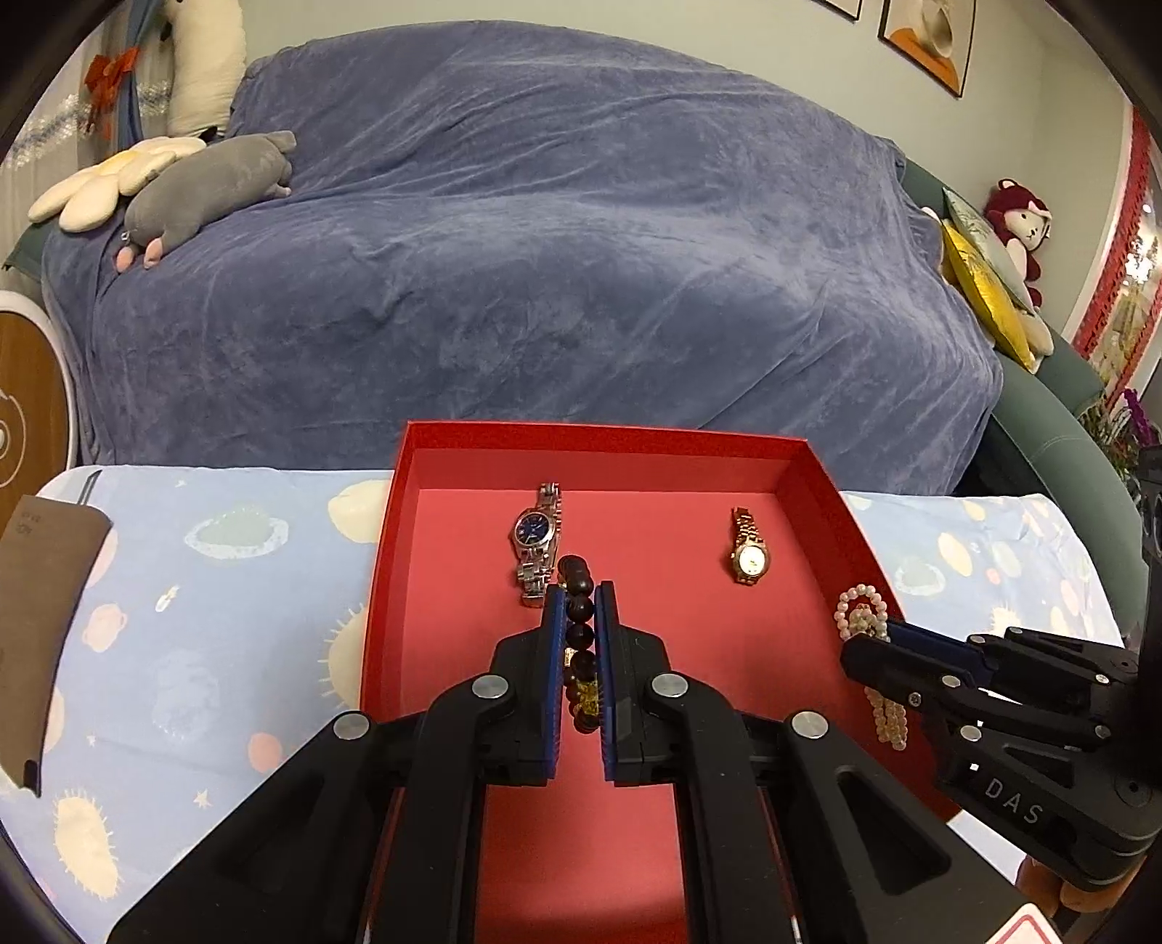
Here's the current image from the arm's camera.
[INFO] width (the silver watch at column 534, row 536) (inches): 1
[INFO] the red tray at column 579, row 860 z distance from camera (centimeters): 13
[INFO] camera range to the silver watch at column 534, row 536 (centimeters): 23
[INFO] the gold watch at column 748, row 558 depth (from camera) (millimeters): 236
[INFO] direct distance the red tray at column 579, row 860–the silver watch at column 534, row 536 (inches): 6
